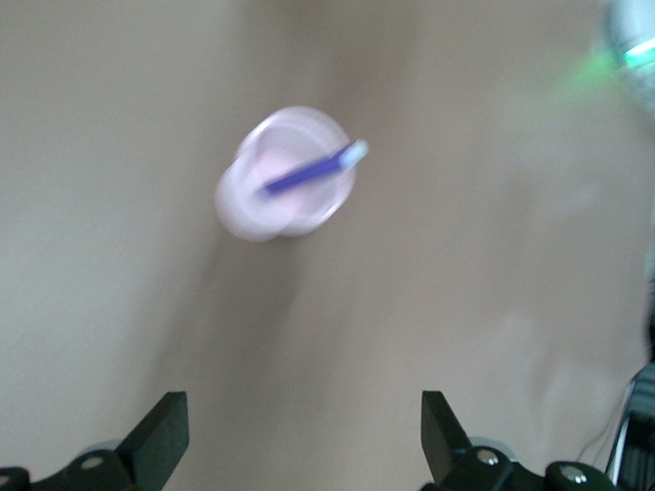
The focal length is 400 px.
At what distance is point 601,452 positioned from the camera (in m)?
0.62

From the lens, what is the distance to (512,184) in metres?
0.56

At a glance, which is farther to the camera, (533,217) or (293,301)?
(533,217)

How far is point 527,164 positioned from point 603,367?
0.35 m

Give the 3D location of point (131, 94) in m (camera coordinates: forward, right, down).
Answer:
(0.351, -0.178, -0.139)

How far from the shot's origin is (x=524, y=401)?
0.55 m

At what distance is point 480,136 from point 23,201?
20.23 inches

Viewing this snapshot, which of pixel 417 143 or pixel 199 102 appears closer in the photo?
pixel 199 102

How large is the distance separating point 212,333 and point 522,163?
482mm

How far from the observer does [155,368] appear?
13.71 inches

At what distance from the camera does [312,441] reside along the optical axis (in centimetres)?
40.8

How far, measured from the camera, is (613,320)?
650 mm

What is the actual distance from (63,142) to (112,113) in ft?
0.15

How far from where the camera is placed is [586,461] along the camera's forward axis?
23.60 inches

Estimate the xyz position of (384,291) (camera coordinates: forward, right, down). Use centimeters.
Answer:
(45.5, 6.1, 4.7)

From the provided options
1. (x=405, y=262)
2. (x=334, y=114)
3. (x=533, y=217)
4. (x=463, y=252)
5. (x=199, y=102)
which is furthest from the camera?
(x=533, y=217)

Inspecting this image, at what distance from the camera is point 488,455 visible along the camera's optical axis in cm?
10.3

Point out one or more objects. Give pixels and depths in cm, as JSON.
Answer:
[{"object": "holder", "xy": [246, 199], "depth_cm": 35.2}, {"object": "pen", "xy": [307, 172], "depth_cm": 33.8}]
